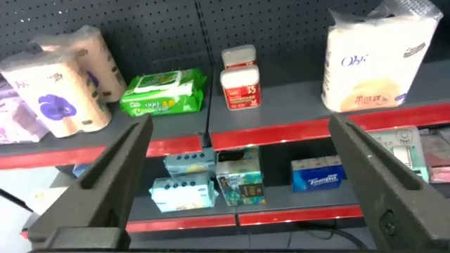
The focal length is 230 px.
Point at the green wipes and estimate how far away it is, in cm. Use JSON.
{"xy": [165, 91], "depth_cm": 53.8}
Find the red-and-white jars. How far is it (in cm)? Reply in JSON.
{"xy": [240, 88], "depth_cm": 49.3}
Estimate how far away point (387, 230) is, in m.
0.076
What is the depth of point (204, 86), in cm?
63.1
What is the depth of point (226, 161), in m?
0.701
